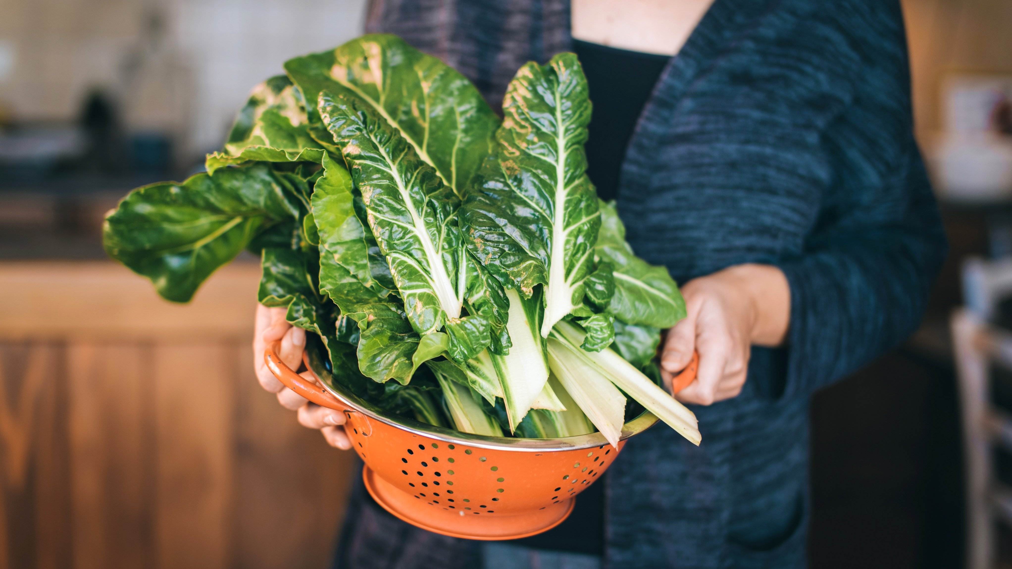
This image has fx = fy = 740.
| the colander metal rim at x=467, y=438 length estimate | 21.8 centimeters |
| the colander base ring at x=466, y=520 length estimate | 13.9 centimeters |
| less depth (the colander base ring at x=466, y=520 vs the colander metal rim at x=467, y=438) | the colander metal rim |
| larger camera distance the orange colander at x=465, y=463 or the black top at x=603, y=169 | the black top |
